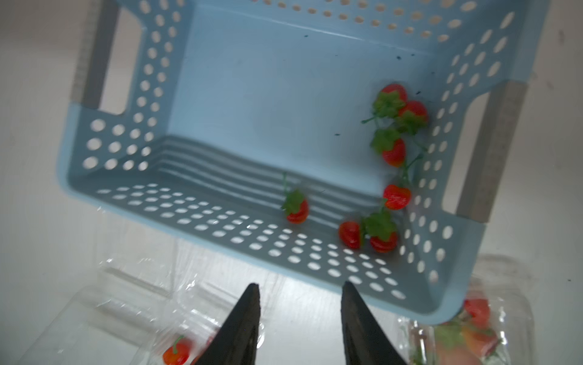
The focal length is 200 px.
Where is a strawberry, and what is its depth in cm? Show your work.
Pixel: (351, 234)
Opposite edges: (339, 235), (363, 235)
Size in pixels = 363 - 339 = 24 px
Actual size ≈ 2.3 cm
Distance = focal length × actual size / size in pixels = 200 × 2.3 / 24 = 19.2 cm
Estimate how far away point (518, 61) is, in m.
0.12
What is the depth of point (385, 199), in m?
0.20
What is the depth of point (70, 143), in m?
0.16
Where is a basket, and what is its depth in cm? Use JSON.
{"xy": [258, 81], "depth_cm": 22.1}
